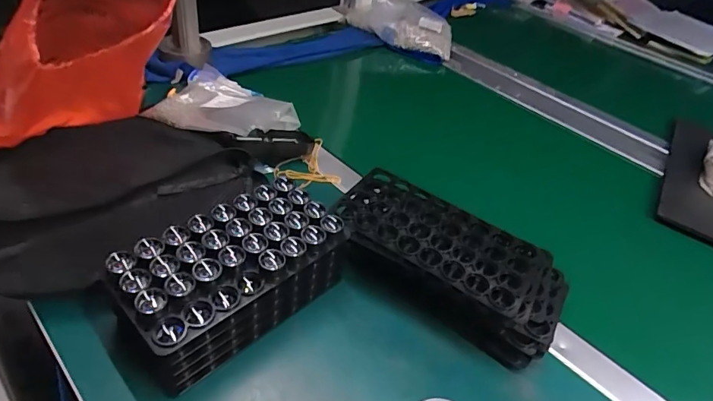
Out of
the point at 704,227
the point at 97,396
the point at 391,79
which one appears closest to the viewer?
the point at 97,396

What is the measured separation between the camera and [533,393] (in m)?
0.403

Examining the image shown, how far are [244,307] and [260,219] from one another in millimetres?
84

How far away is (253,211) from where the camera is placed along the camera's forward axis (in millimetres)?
404

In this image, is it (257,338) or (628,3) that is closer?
(257,338)

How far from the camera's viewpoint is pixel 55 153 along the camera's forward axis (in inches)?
19.20

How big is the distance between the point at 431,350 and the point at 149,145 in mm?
392

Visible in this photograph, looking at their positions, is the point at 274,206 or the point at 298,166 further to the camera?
the point at 298,166

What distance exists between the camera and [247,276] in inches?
14.29

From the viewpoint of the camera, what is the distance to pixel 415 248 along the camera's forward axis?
1.379ft

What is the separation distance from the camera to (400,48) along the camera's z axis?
909 millimetres

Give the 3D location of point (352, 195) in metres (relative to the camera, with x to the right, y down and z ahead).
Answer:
(-0.005, -0.005, 0.470)

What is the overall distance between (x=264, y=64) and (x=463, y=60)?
41.5 cm

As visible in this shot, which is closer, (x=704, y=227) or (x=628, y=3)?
(x=704, y=227)

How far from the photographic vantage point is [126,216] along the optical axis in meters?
0.449

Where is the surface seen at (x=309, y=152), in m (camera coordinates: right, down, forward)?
(-0.066, -0.065, 0.600)

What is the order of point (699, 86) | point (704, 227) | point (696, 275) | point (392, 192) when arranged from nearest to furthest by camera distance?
point (392, 192) < point (696, 275) < point (704, 227) < point (699, 86)

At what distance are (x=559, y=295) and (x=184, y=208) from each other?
39.8 centimetres

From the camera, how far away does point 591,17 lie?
119.7 cm

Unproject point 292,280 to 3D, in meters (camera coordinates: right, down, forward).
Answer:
(-0.057, 0.071, 0.388)

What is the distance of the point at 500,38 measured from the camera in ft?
4.010

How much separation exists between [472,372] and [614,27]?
1118mm

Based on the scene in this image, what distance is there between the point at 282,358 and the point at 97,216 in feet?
0.786
